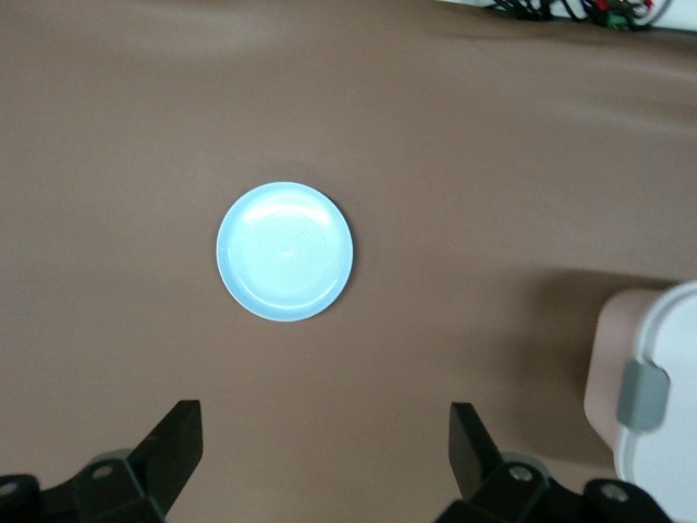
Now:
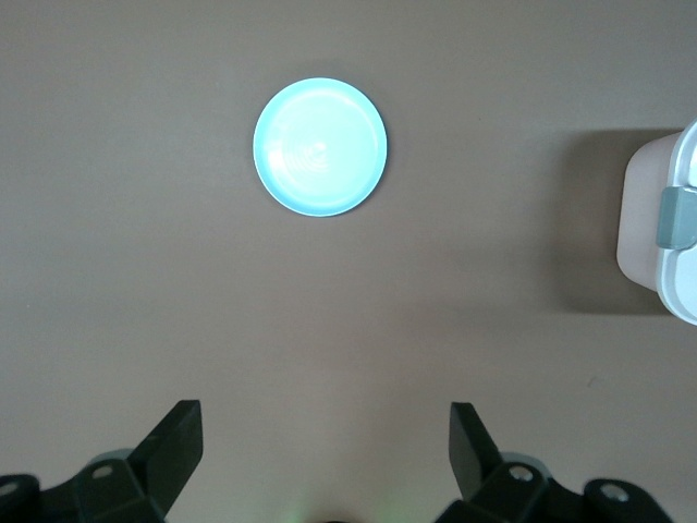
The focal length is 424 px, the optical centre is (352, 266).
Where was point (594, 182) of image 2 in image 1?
[566, 320]
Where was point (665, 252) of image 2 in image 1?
[625, 431]
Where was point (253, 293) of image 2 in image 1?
[199, 386]
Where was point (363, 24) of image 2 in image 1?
[343, 133]
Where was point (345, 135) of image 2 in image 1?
[312, 240]
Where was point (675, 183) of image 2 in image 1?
[639, 358]
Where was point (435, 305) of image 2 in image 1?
[387, 425]
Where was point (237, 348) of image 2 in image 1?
hidden
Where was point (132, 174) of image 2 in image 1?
[94, 249]
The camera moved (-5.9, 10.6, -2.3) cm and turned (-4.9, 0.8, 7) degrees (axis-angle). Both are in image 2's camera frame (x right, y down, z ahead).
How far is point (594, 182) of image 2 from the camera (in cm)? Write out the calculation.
Same point in image 1: (566, 320)
Lens distortion: small
Without the rotation = (566, 320) rotated by (4.9, -0.8, -7) degrees = (560, 258)
Disparity in y = 258 - 182 = 76 px
Pixels from centre = 258 - 266 = -8 px
Depth = (focal length × move down - pixels from centre × move ahead) / disparity = (424 × 10.6 - (-8) × (-2.3)) / 76 = (4494.4 - 18.4) / 76 = 4476 / 76 = 58.9 cm
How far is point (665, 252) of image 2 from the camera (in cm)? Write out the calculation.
Same point in image 1: (625, 431)
Lens distortion: small
Without the rotation = (625, 431) rotated by (4.9, -0.8, -7) degrees = (625, 357)
Disparity in y = 357 - 252 = 105 px
Pixels from centre = 357 - 266 = 91 px
Depth = (focal length × move down - pixels from centre × move ahead) / disparity = (424 × 10.6 - 91 × (-2.3)) / 105 = (4494.4 - (-209.3)) / 105 = 4703.7 / 105 = 44.8 cm
